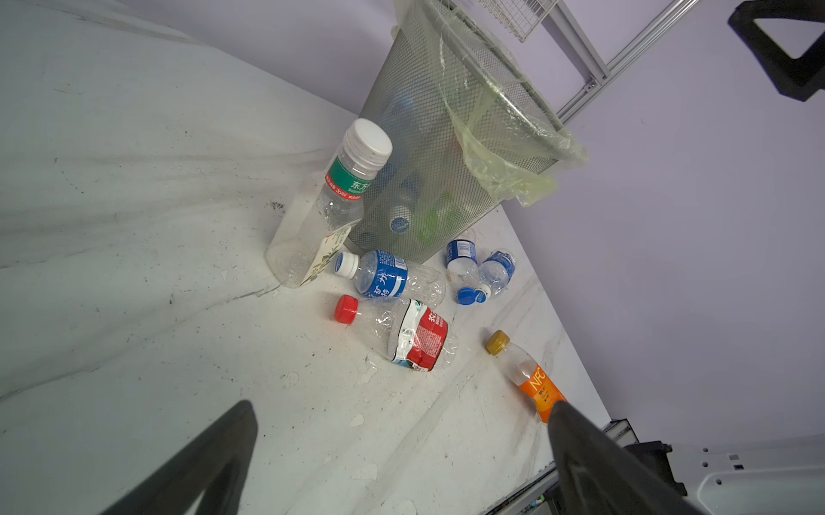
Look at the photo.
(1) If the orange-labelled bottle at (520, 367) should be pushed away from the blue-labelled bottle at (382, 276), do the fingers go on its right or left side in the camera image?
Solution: left
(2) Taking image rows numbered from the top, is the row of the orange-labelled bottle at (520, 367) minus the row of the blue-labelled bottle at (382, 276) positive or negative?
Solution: positive
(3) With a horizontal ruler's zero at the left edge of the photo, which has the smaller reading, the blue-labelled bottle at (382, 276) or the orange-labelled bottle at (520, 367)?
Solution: the blue-labelled bottle
